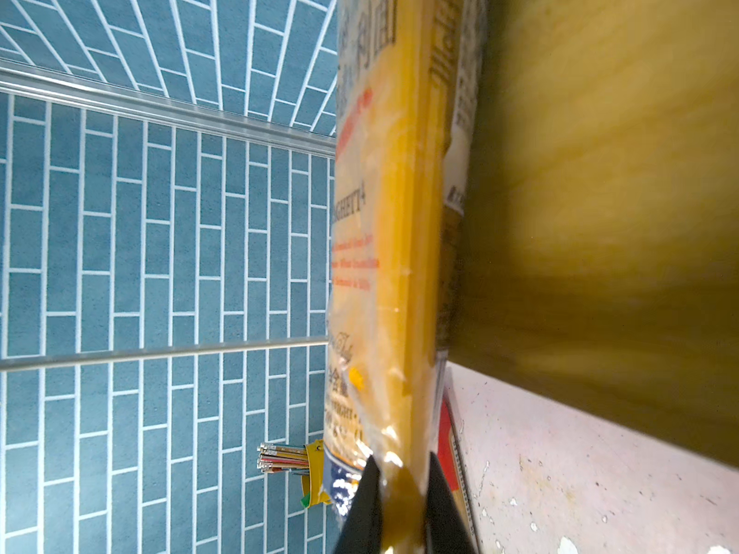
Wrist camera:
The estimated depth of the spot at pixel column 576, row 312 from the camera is 65 mm.
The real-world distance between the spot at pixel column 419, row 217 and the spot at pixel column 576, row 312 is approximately 40 mm.
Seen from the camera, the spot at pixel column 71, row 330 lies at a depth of 546 mm.
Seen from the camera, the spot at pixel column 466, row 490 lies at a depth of 321 mm.
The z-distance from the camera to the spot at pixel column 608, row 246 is 59 mm.
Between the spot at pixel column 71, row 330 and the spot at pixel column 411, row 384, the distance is 682 mm.
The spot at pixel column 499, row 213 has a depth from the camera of 86 mm.
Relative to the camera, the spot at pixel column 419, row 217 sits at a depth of 66 mm.
